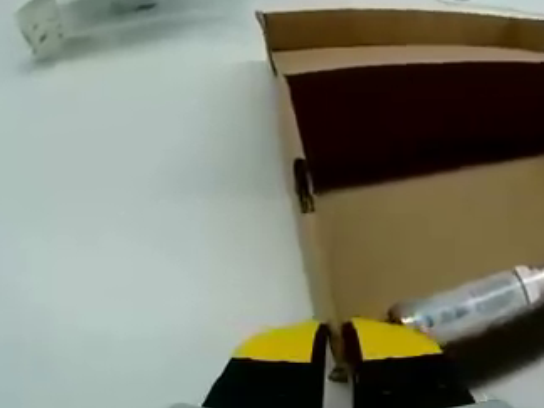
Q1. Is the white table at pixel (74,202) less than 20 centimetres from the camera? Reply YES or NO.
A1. NO.

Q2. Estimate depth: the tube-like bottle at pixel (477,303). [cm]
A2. 16.6

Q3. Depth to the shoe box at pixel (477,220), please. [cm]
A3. 22.2

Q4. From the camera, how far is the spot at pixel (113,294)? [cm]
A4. 22.4

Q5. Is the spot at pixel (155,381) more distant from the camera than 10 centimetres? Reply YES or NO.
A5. YES.

